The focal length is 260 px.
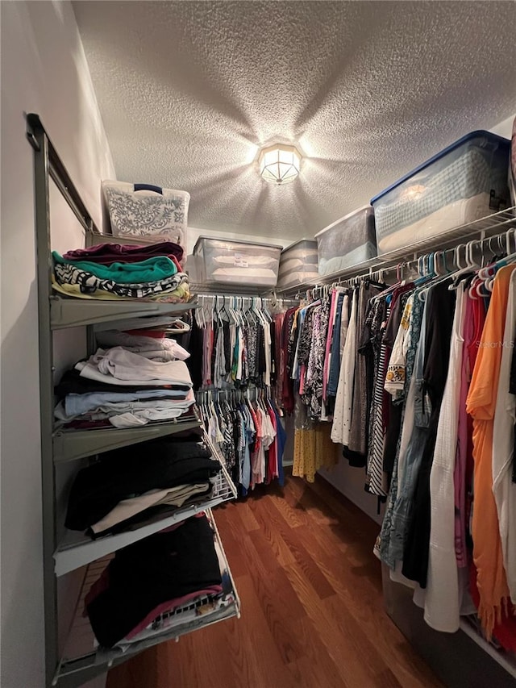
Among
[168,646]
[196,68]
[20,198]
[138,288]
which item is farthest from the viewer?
[168,646]

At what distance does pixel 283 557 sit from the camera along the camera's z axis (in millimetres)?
1604

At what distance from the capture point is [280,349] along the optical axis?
2178 millimetres

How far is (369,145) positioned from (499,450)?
1.50m

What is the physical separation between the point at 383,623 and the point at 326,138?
2.37 metres

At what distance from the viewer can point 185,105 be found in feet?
3.73

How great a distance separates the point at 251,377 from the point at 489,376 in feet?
5.22

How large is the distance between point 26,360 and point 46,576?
52 centimetres

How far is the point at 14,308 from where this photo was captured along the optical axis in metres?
0.50

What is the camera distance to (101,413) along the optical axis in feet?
2.43

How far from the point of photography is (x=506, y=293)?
31.6 inches

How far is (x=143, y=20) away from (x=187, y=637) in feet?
7.84

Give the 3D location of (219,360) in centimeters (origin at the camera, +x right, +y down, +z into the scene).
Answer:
(-30, 13, 203)

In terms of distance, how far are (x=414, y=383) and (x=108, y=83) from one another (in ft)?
5.46

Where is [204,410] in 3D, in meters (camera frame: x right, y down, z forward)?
(-0.44, 0.54, 2.14)

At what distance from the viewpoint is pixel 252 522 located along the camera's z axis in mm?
1919

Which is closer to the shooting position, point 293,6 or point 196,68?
point 293,6

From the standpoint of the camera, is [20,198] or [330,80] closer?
[20,198]

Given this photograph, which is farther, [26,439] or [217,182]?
[217,182]

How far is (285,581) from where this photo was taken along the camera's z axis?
145 cm

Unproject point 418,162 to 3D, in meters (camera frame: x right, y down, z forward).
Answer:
(0.93, -1.05, 1.53)

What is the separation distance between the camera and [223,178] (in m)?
1.68

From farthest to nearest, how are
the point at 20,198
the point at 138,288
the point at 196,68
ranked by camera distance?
the point at 196,68
the point at 138,288
the point at 20,198
